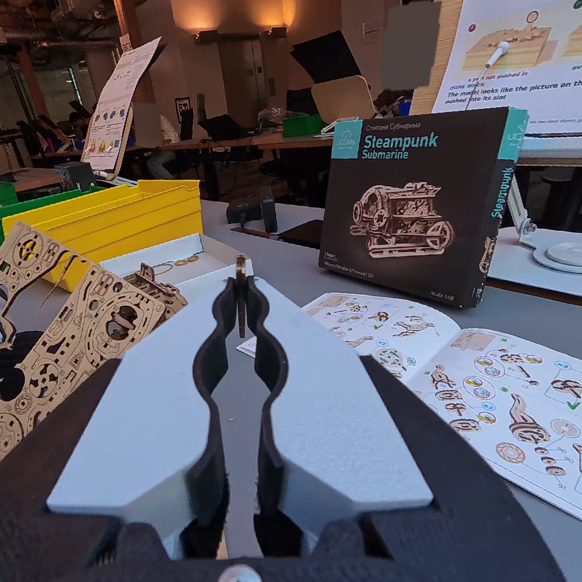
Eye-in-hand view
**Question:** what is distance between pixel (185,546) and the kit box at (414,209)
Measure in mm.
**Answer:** Approx. 354mm.

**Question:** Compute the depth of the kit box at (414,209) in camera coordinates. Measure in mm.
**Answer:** Approx. 419mm.

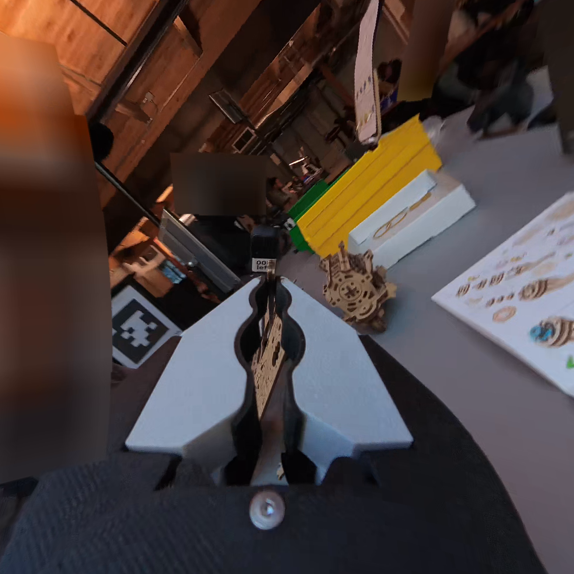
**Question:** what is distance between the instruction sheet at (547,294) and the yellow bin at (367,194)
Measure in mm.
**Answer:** Approx. 439mm.

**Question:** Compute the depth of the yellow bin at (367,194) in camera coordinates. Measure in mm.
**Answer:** Approx. 598mm.

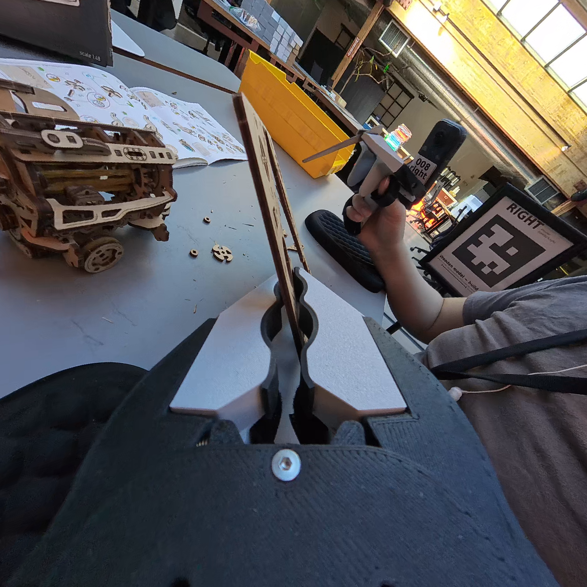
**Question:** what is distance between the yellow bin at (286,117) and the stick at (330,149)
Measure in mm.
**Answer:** Approx. 368mm.

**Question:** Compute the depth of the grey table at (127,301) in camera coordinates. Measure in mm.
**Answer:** Approx. 169mm.

